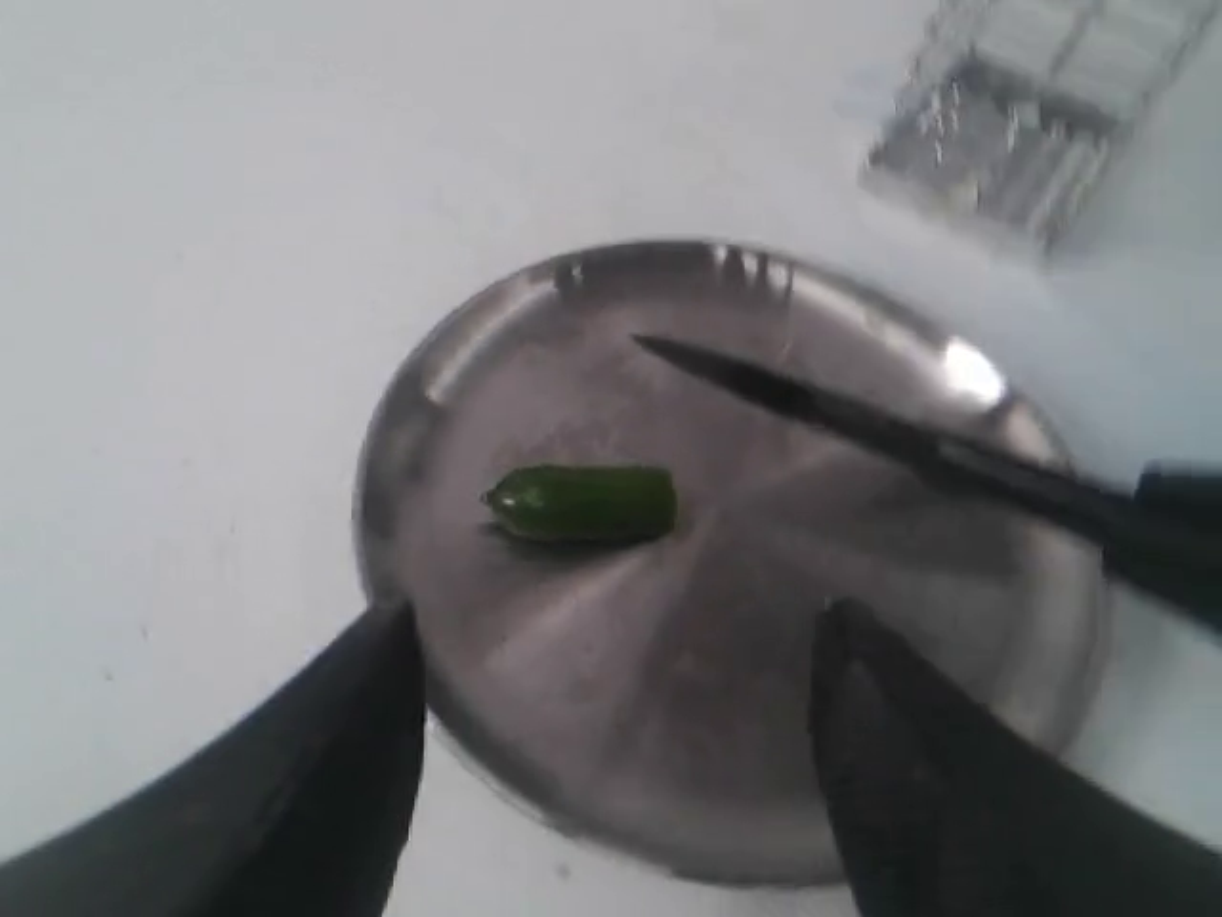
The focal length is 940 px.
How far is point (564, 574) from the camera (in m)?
0.313
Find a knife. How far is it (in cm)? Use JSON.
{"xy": [860, 430], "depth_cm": 35.7}
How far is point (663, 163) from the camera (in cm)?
46.5
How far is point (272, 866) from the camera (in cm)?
7.1
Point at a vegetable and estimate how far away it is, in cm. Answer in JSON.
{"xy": [583, 505], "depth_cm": 30.5}
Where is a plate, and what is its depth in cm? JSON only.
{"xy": [575, 747], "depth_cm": 28.0}
